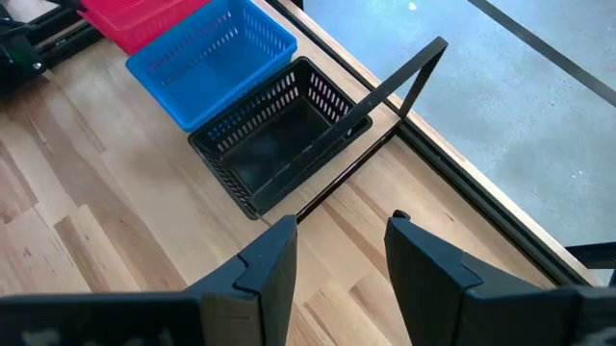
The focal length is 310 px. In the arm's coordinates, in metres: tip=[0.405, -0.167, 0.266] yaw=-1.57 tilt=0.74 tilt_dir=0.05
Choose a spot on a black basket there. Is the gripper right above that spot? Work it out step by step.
Black basket there: at (264, 133)
Where the gripper would land: (332, 275)
Offset right in the image ≈ -0.081 m
Offset up in the image ≈ 0.160 m
Image right, in the arm's axes = (cos(yaw), sin(yaw)) = (cos(-1.57), sin(-1.57)) = (0.001, -1.000)
Image up, in the arm's axes = (-sin(yaw), cos(yaw)) = (1.000, 0.001)
Move = offset right × image right + offset up × image up = -0.081 × (0.001, -1.000) + 0.160 × (1.000, 0.001) = (0.160, 0.081) m
Goal = tip + move = (0.405, -0.167) + (0.160, 0.081) = (0.565, -0.086) m
Distance to move = √(0.160² + 0.081²) = 0.179 m
Lined up (within 0.02 m)? 0.179 ≥ 0.02, so no
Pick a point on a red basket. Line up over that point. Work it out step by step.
Red basket: at (131, 20)
Where the gripper would land: (332, 275)
Offset right in the image ≈ -0.235 m
Offset up in the image ≈ 0.277 m
Image right, in the arm's axes = (cos(yaw), sin(yaw)) = (cos(-1.57), sin(-1.57)) = (0.001, -1.000)
Image up, in the arm's axes = (-sin(yaw), cos(yaw)) = (1.000, 0.001)
Move = offset right × image right + offset up × image up = -0.235 × (0.001, -1.000) + 0.277 × (1.000, 0.001) = (0.277, 0.235) m
Goal = tip + move = (0.405, -0.167) + (0.277, 0.235) = (0.682, 0.068) m
Distance to move = √(0.277² + 0.235²) = 0.363 m
Lined up already (within 0.02 m)? 0.363 ≥ 0.02, so no
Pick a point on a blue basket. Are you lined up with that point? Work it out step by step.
Blue basket: at (227, 47)
Where the gripper would land: (332, 275)
Offset right in the image ≈ -0.137 m
Offset up in the image ≈ 0.285 m
Image right, in the arm's axes = (cos(yaw), sin(yaw)) = (cos(-1.57), sin(-1.57)) = (0.001, -1.000)
Image up, in the arm's axes = (-sin(yaw), cos(yaw)) = (1.000, 0.001)
Move = offset right × image right + offset up × image up = -0.137 × (0.001, -1.000) + 0.285 × (1.000, 0.001) = (0.285, 0.137) m
Goal = tip + move = (0.405, -0.167) + (0.285, 0.137) = (0.690, -0.030) m
Distance to move = √(0.285² + 0.137²) = 0.316 m
Lined up (within 0.02 m)? 0.316 ≥ 0.02, so no
